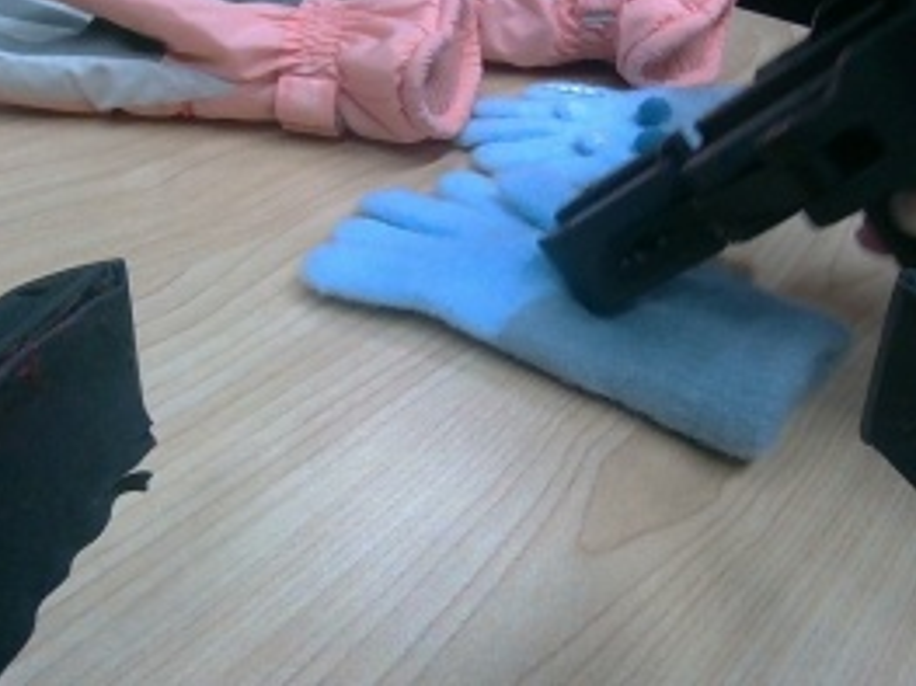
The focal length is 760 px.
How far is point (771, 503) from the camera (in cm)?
15.8
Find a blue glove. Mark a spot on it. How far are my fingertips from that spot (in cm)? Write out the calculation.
Where the fingertips would meet: pixel (496, 318), depth ≈ 11.4 cm
Blue glove: pixel (715, 353), depth ≈ 17.3 cm
Forward = object depth − fingertip depth = 17.3 − 11.4 = 5.9 cm
Right of the fingertips ≈ 5.5 cm
Down from the fingertips ≈ 1.2 cm
Straight-line distance = √(forward² + right² + down²) = √(5.9² + 5.5² + 1.2²) = 8.2 cm
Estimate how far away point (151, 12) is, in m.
0.258
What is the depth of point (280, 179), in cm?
25.6
